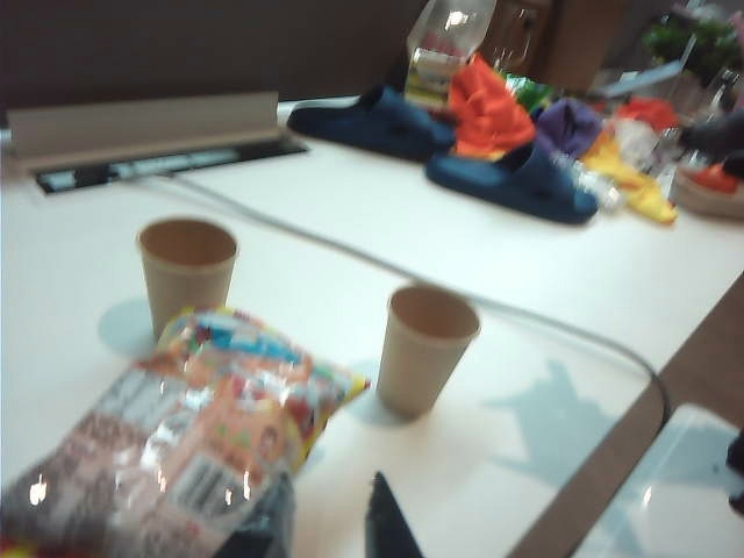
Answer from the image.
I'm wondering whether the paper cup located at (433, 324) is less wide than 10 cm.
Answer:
yes
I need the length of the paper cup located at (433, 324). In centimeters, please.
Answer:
11 cm
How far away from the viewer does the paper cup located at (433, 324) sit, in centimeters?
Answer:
45 cm
